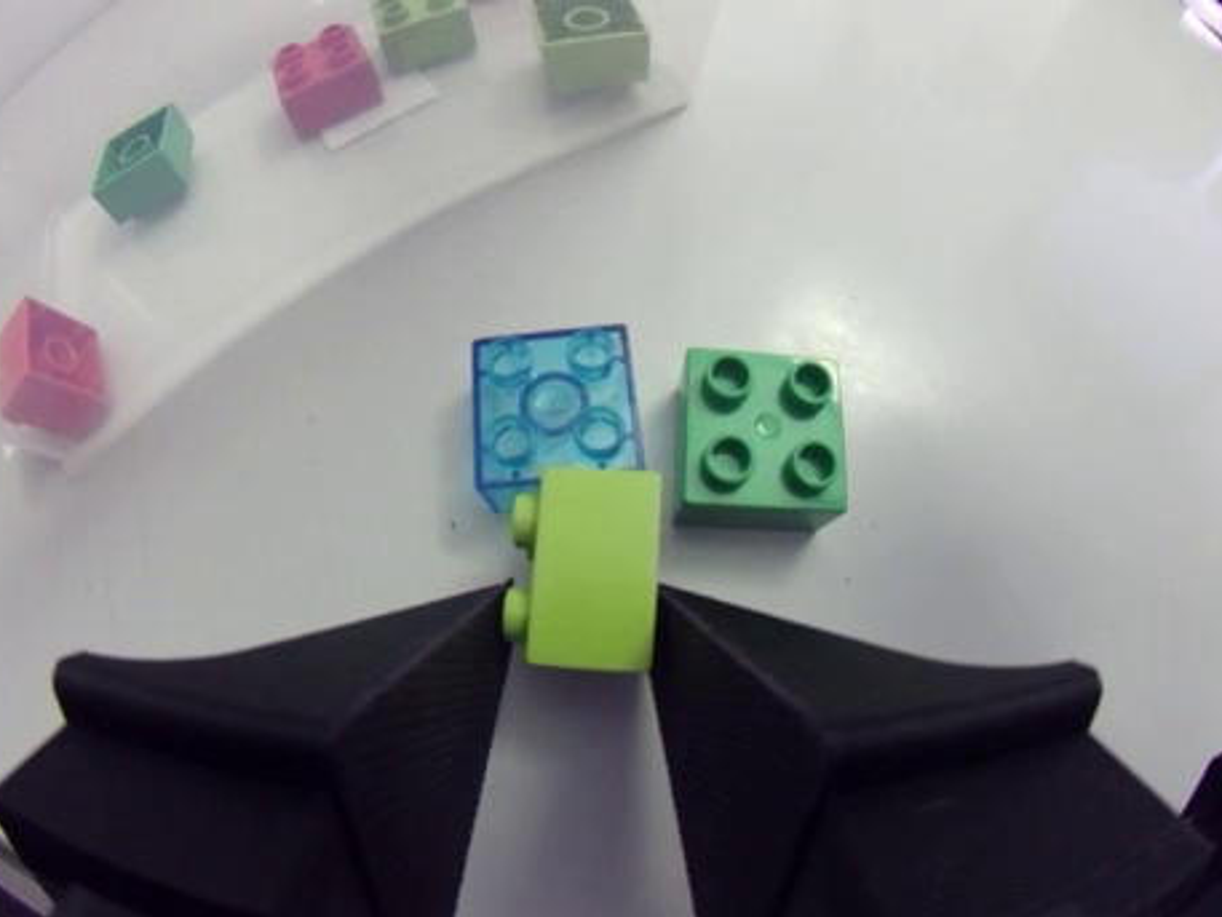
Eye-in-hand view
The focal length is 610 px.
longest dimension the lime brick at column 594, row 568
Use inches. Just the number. 1.4
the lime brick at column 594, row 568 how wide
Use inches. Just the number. 0.8
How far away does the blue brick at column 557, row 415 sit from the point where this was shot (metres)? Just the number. 0.114
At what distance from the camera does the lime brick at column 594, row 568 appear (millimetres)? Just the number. 99
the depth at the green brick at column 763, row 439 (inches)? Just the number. 4.3
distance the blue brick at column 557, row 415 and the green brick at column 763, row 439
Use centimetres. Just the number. 3.9
